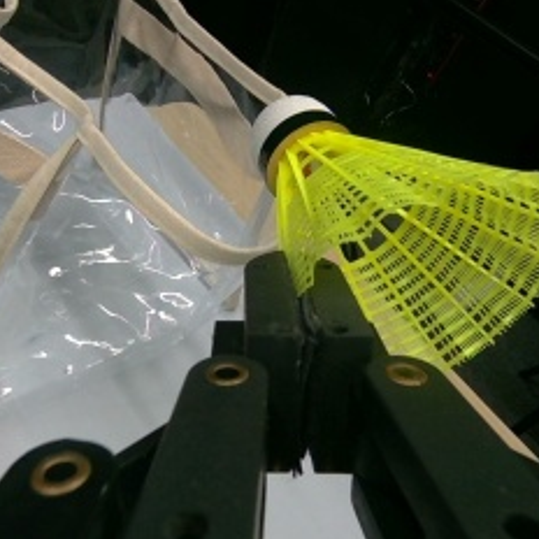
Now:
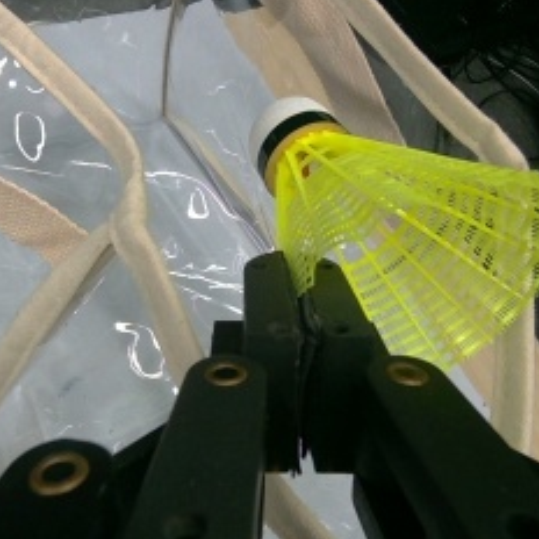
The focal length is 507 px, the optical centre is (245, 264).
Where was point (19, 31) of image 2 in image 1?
[18, 55]
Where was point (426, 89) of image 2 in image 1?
[246, 78]
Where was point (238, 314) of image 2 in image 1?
[163, 292]
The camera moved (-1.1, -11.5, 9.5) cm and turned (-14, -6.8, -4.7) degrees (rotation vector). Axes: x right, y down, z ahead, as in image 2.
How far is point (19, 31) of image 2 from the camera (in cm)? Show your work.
In image 1: (18, 55)
Lens distortion: small
Without the rotation = (18, 55) rotated by (14, 6.8, 4.7) degrees = (84, -114)
Disparity in y = -114 − 31 = -145 px
Pixels from centre = -114 − 264 = -378 px
Depth = (focal length × move down − pixels from centre × move ahead) / disparity = (507 × (-11.5) − (-378) × 9.5) / (-145) = (-5830.5 − (-3591)) / (-145) = -2239.5 / (-145) = 15.4 cm
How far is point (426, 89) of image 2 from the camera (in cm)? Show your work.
In image 1: (246, 78)
Lens distortion: small
Without the rotation = (246, 78) rotated by (14, 6.8, 4.7) degrees = (334, -79)
Disparity in y = -79 − 89 = -168 px
Pixels from centre = -79 − 264 = -343 px
Depth = (focal length × move down − pixels from centre × move ahead) / disparity = (507 × (-11.5) − (-343) × 9.5) / (-168) = (-5830.5 − (-3258.5)) / (-168) = -2572 / (-168) = 15.3 cm
